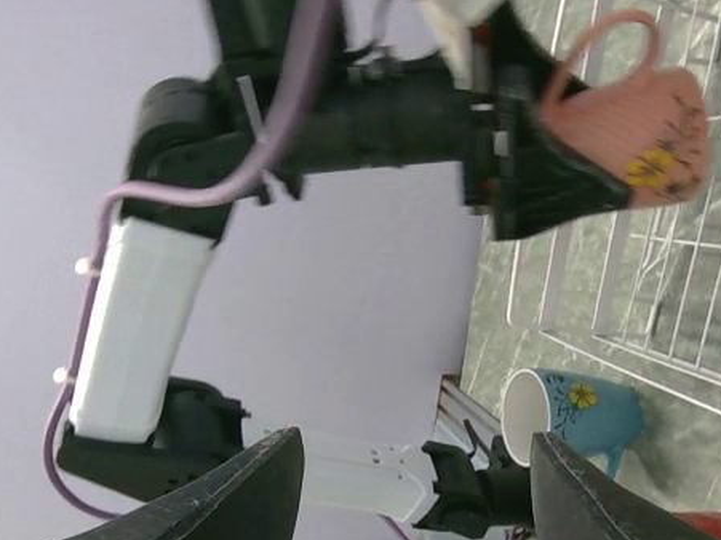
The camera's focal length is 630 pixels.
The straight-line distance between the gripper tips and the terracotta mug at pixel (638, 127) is 28.1 cm.
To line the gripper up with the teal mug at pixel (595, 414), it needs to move 13.4 cm right.
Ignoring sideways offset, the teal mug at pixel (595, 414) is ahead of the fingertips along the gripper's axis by 21.8 cm.
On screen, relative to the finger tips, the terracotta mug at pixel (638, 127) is higher.
